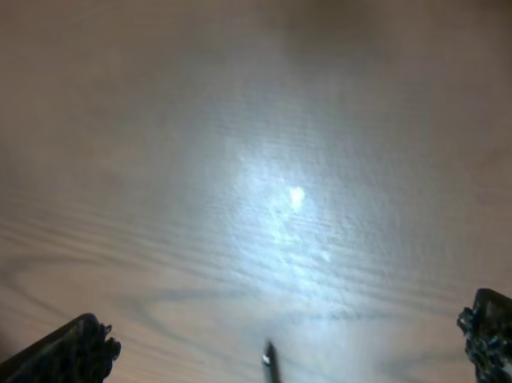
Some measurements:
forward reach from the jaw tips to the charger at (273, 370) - 12.5 centimeters
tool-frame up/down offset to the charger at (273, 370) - down 16.0 centimeters
